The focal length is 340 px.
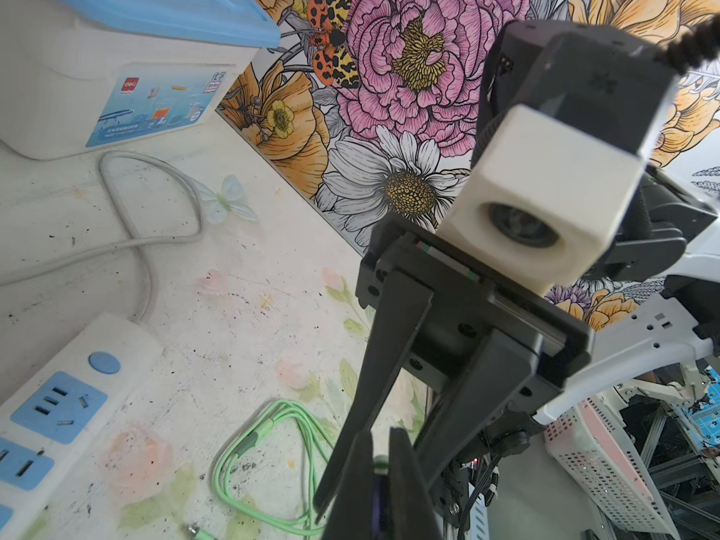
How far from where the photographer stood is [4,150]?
1.086ft

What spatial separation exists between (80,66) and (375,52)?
43.6 cm

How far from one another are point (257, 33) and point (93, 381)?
1.262 feet

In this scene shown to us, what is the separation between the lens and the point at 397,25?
1.803 feet

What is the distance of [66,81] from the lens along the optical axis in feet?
0.933

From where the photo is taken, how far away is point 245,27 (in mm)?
394

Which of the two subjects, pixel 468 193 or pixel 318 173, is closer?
pixel 468 193

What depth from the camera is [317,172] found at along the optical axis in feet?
2.265

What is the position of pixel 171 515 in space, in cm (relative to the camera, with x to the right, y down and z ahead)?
(-13.5, 16.7, 26.0)

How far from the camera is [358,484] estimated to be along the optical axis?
7.5 cm

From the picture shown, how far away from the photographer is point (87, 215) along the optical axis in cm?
34.6

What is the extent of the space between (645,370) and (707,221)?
8.29 inches

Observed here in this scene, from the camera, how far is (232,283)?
416mm

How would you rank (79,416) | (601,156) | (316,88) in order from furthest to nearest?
(316,88)
(79,416)
(601,156)

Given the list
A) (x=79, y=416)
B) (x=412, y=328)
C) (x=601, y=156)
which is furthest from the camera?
(x=79, y=416)

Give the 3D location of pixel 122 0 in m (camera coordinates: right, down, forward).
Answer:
(-0.171, -0.183, 0.253)

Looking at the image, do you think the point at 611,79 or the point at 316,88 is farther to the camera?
the point at 316,88

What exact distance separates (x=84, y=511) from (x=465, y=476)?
425 mm

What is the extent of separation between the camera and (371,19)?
0.556m

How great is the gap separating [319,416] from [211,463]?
0.122 m

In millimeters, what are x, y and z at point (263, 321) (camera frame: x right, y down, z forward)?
(-113, 57, 414)

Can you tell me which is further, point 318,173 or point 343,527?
point 318,173

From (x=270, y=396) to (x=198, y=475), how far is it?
92mm
